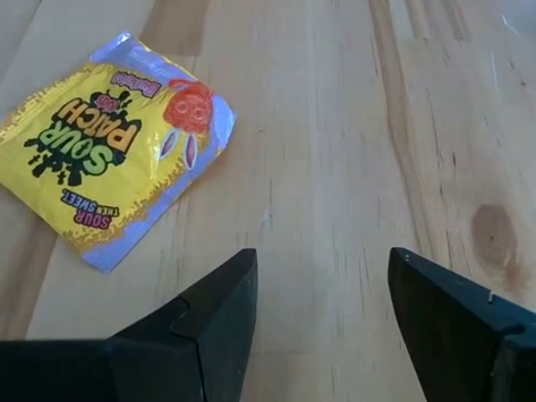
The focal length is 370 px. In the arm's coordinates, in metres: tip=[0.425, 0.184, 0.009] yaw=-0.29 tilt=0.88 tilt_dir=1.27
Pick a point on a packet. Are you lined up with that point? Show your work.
Packet: pixel (101, 148)
Going straight down, the gripper lands at: (325, 279)
Offset right in the image: about -0.078 m
Offset up in the image: about 0.039 m
Image right, in the arm's axes = (cos(yaw), sin(yaw)) = (cos(-0.29), sin(-0.29)) = (0.958, -0.286)
Image up, in the arm's axes = (-sin(yaw), cos(yaw)) = (0.286, 0.958)
Move = offset right * image right + offset up * image up = -0.078 * (0.958, -0.286) + 0.039 * (0.286, 0.958) = (-0.064, 0.060) m
New position = tip + move = (0.425, 0.184) + (-0.064, 0.060) = (0.361, 0.244) m
Length of the move = sqrt((-0.064)^2 + 0.060^2) = 0.088 m
Lined up (within 0.02 m)? 0.088 >= 0.02, so no
